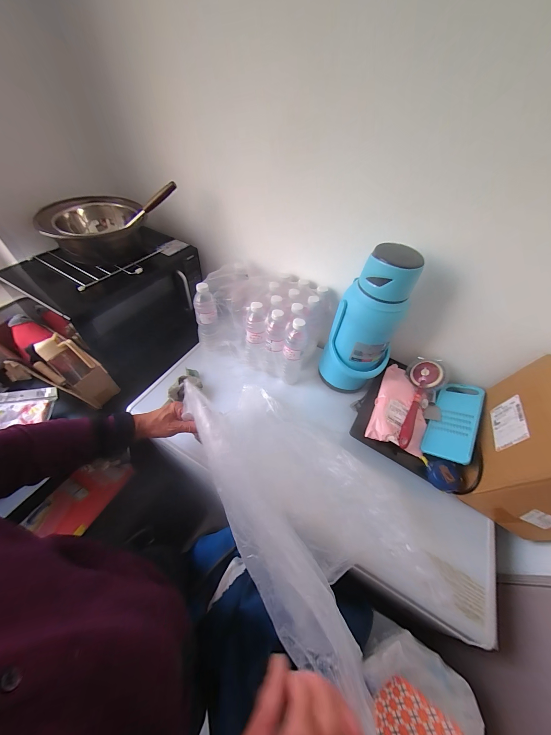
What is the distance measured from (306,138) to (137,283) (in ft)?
2.071

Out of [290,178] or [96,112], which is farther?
[96,112]

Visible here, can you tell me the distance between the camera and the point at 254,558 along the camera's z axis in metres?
0.407

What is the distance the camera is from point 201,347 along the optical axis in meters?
0.836

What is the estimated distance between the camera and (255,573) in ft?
1.327

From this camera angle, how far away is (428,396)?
2.288 ft

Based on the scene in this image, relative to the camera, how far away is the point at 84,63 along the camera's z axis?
19.83 inches

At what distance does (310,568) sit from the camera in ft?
1.245

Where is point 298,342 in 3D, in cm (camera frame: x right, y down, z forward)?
(6.1, -6.8, 67.1)

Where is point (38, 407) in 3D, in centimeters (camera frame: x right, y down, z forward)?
(-68.0, 11.4, 71.6)

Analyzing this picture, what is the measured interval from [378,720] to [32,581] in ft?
1.940

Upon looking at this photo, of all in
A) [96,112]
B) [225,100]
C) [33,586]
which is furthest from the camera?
[96,112]

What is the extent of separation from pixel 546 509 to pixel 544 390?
25.0cm

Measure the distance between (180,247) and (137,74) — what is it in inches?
19.34

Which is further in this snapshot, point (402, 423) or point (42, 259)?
point (42, 259)

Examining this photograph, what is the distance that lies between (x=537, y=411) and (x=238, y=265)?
2.764 ft

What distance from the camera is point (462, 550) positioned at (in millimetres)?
545

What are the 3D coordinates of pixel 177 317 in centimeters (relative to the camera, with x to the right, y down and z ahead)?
(-39.2, -19.9, 100.3)

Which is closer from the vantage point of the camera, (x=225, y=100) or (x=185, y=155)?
(x=225, y=100)

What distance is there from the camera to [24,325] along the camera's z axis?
0.744m

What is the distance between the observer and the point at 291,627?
0.381 m

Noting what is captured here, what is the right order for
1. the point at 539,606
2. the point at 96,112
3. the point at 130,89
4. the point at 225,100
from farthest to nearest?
1. the point at 96,112
2. the point at 539,606
3. the point at 130,89
4. the point at 225,100

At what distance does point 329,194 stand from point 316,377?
1.591ft
